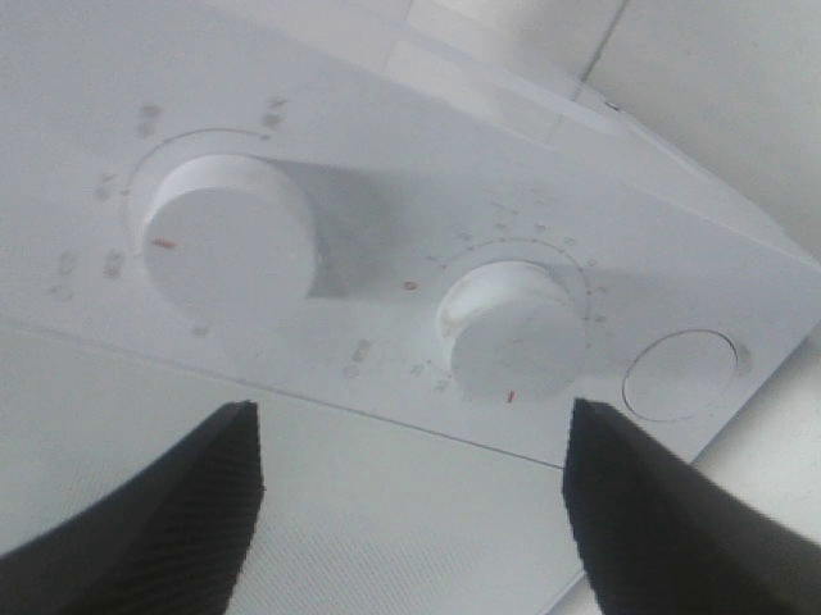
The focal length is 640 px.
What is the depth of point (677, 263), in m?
0.169
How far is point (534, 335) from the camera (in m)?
0.156
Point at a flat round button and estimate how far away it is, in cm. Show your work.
Position in the image: (680, 374)
Edge pixels: (622, 390), (738, 361)
Size in the image = sqrt((738 - 622)^2 + (390 - 361)^2) = 120 px
Actual size: about 3.4 cm
Depth = focal length * actual size / size in the image = 640 * 3.4 / 120 = 18.1 cm
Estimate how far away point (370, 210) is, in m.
0.151
